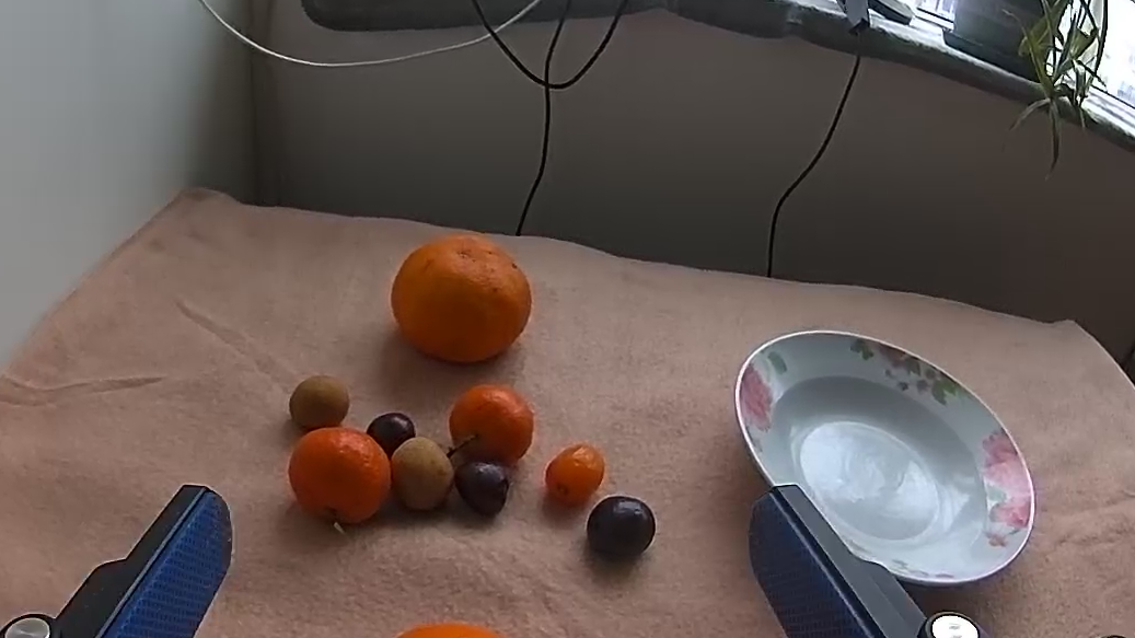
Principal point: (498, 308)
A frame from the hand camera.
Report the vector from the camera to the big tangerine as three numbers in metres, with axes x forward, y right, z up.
(0.329, -0.014, 0.002)

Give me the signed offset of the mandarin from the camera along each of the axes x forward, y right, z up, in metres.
(0.245, -0.057, -0.065)

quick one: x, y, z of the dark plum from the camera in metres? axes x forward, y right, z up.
(0.250, 0.051, -0.087)

